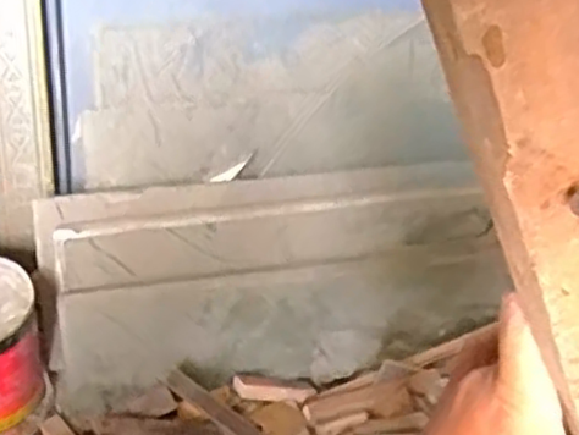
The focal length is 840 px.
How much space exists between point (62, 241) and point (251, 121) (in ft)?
0.916

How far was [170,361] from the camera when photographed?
1.041 metres

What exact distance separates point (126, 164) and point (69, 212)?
0.340ft

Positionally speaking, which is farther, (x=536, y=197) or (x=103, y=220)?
(x=103, y=220)

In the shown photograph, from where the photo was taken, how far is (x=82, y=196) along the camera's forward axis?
1011 millimetres

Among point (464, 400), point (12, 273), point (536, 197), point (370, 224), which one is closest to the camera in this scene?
point (536, 197)

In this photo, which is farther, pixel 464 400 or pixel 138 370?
pixel 138 370

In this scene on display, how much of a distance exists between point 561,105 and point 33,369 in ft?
2.772

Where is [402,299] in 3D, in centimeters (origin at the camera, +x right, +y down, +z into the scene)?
(14.5, 10.7, 111.7)

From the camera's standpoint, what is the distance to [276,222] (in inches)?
42.74

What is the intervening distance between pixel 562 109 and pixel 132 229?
839 mm

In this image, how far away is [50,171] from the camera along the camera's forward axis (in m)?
1.043

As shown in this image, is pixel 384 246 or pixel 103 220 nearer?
pixel 103 220

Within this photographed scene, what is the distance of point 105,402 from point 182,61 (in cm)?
42.9

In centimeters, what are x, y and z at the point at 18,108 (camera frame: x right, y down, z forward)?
(-32.0, -13.0, 96.8)

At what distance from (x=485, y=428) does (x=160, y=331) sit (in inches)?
28.53

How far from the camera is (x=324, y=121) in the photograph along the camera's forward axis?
1.092 meters

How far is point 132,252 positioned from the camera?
1.039 m

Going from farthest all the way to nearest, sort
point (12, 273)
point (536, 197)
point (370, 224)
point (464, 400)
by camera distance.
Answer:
point (370, 224) → point (12, 273) → point (464, 400) → point (536, 197)

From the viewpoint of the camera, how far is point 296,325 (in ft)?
3.473

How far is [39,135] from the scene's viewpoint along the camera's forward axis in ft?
3.308

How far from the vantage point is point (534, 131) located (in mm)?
247

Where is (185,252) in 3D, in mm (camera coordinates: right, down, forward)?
(-133, 44, 1060)
